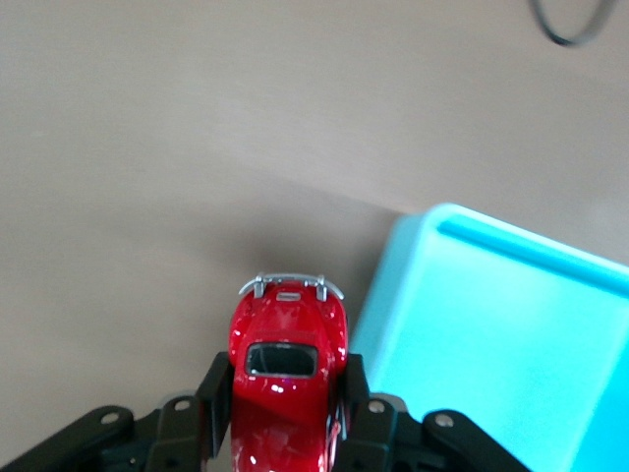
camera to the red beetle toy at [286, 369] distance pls 4.9 inches
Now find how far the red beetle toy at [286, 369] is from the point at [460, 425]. 2.1 inches
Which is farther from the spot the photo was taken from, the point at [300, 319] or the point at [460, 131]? The point at [460, 131]
